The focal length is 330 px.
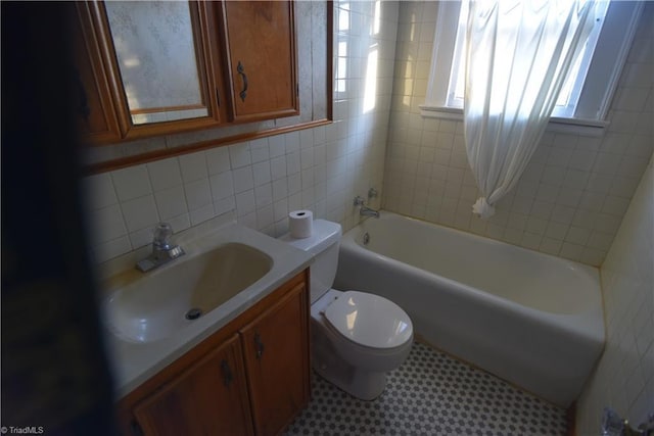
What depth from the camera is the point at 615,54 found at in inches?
57.3

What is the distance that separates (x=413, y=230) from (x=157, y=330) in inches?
69.2

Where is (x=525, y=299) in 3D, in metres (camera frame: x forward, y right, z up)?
(1.98, 1.20, -0.49)

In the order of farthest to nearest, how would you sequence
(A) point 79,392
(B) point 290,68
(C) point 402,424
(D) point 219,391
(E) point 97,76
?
(C) point 402,424 → (B) point 290,68 → (D) point 219,391 → (E) point 97,76 → (A) point 79,392

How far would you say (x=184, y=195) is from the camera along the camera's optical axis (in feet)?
3.76

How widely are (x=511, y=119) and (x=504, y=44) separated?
362mm

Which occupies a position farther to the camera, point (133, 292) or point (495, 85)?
point (495, 85)

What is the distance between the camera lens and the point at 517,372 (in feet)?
5.17

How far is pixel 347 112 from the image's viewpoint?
1.78 meters

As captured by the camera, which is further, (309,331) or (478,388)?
(478,388)

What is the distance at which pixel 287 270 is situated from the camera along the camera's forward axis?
1.06 meters

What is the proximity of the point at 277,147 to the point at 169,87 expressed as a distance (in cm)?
54

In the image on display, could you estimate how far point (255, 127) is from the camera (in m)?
1.30

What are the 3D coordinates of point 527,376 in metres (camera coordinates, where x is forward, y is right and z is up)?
(1.55, 0.95, -0.75)

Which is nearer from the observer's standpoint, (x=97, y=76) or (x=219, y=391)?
(x=97, y=76)

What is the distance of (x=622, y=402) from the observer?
3.29 feet

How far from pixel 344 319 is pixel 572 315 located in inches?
41.7

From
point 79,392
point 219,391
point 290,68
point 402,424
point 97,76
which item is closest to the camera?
point 79,392

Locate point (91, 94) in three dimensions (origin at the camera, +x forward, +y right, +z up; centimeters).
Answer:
(73, -52, 27)

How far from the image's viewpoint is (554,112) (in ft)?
5.48

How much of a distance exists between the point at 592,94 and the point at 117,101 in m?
1.94

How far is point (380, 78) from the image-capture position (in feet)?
6.40

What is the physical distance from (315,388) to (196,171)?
1.15 m
